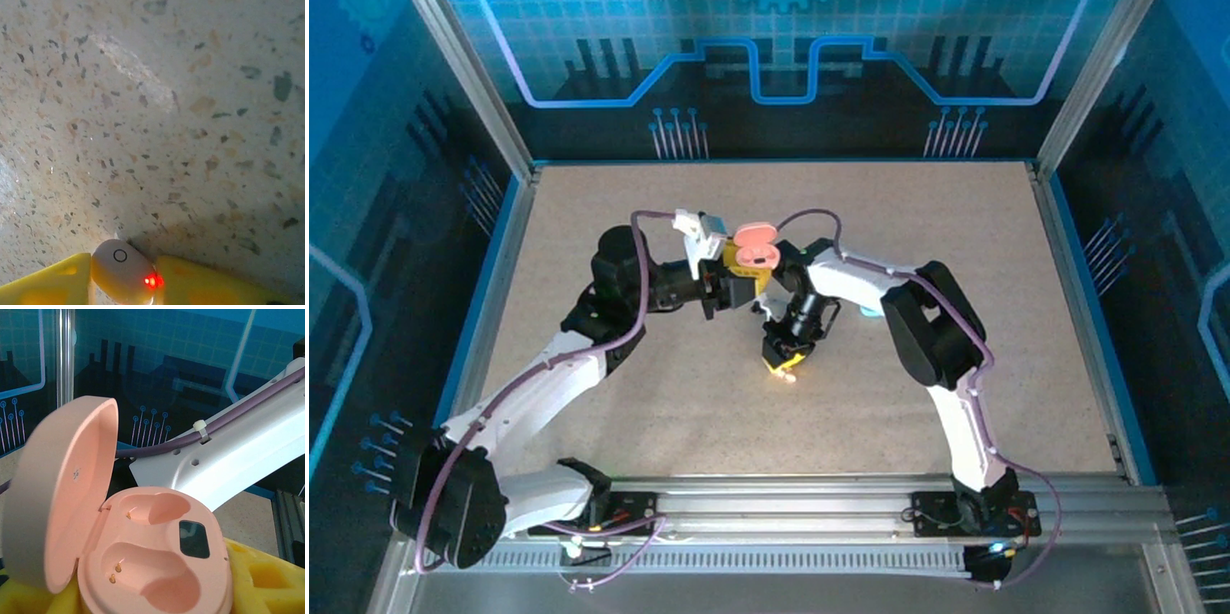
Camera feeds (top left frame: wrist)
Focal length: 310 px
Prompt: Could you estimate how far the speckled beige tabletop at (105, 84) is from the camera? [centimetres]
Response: 7.1

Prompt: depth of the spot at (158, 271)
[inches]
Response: 3.2

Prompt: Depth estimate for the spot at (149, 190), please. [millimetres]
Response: 80

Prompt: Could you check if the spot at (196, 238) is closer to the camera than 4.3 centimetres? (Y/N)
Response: N

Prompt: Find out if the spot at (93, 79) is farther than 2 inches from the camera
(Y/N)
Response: Y

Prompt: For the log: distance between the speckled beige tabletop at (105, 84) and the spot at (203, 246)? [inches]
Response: 1.9

